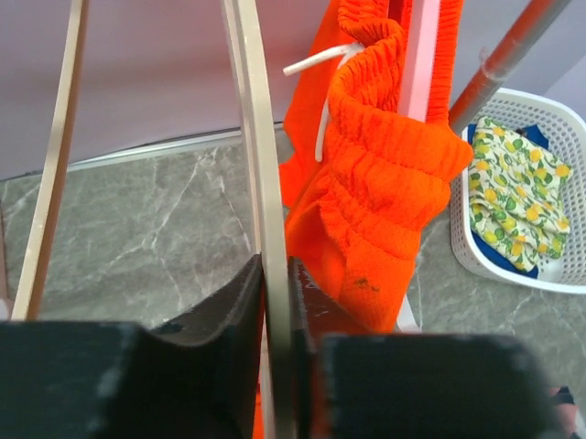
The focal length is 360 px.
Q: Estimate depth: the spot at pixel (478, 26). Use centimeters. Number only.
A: 53.4
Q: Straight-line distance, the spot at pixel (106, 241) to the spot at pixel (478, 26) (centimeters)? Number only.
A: 65.2
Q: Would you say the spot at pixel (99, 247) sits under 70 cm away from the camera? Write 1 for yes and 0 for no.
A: 1
